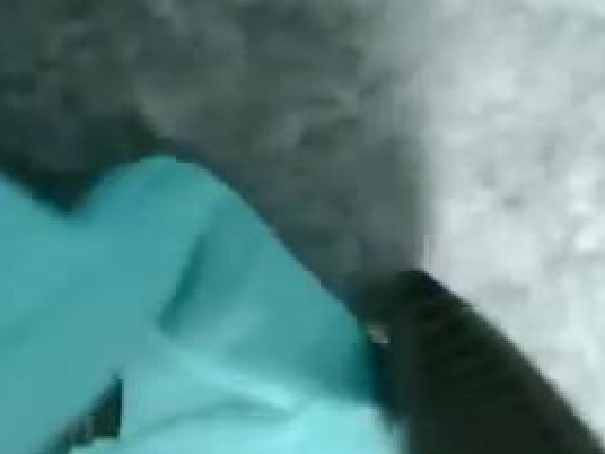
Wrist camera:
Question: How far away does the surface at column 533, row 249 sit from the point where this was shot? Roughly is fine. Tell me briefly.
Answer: Close to 13 cm.

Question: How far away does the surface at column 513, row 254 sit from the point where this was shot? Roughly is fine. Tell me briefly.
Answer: Close to 13 cm.

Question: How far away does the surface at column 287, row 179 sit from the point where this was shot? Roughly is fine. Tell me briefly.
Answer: Close to 11 cm.

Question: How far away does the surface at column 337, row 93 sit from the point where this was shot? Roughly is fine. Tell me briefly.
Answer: Close to 11 cm.

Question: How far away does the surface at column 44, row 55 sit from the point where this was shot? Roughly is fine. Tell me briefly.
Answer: Close to 10 cm.

